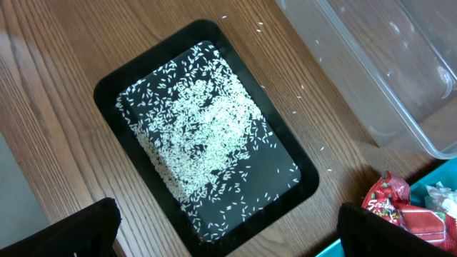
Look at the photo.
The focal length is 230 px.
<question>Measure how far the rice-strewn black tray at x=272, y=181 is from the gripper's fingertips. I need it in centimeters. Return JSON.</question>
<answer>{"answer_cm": 23.9}</answer>
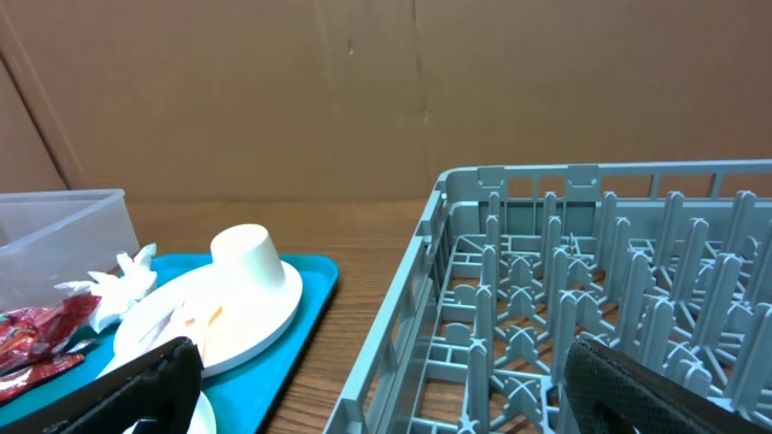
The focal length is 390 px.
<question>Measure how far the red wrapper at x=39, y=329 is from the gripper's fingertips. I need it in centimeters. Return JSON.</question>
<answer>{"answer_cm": 44.2}</answer>
